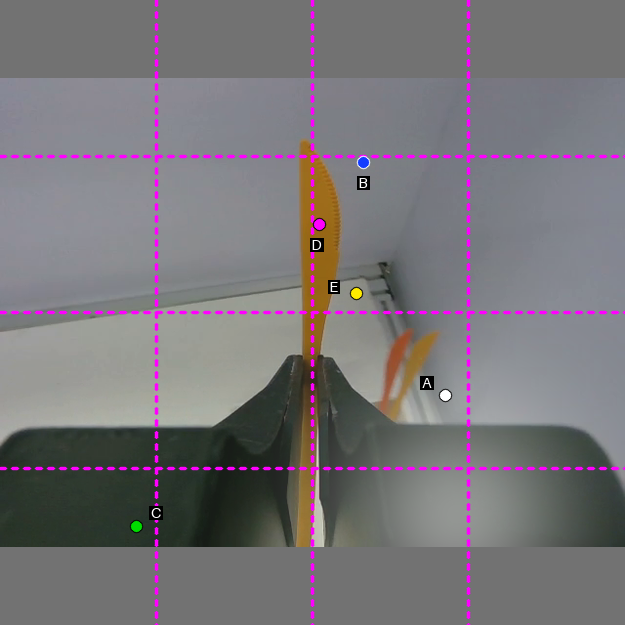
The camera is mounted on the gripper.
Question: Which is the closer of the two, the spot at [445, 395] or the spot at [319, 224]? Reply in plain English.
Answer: The spot at [319, 224] is closer.

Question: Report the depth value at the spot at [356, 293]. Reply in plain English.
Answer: I'd estimate 58.4cm.

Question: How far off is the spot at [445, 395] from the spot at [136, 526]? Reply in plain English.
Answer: Approximately 54.0cm.

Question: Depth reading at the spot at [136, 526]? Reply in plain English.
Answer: 2.9cm.

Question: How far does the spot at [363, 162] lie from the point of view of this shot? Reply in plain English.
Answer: 44.8cm or so.

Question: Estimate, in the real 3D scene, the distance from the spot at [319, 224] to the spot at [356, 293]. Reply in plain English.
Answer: It comes to 46.3cm.

